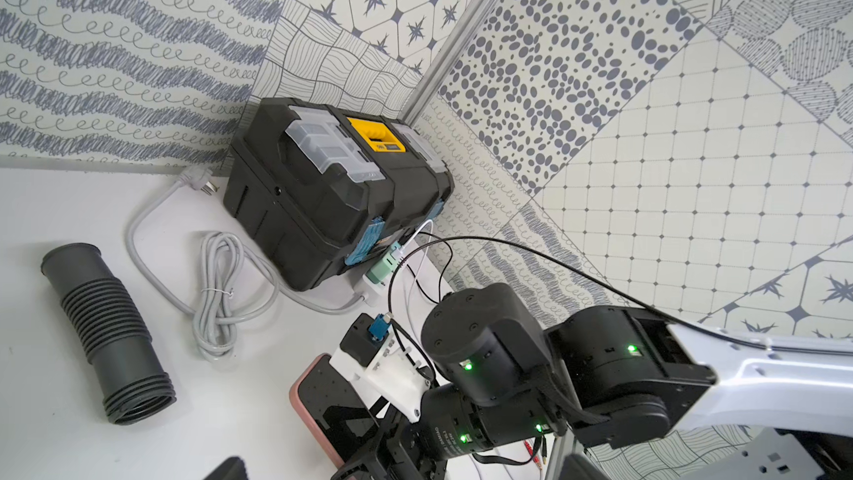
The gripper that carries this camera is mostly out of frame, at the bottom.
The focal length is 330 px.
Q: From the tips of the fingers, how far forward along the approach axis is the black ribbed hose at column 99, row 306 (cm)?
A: 19.0 cm
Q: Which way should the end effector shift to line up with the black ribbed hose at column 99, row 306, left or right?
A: left
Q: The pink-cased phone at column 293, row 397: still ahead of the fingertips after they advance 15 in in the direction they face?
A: nope
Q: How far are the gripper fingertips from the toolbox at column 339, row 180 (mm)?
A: 363 mm
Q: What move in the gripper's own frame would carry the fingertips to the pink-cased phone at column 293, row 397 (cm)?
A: 11.0 cm left / 15.4 cm down / 18.6 cm forward
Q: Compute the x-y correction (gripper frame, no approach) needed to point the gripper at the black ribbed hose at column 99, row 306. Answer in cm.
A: 26.7 cm left / 5.9 cm down
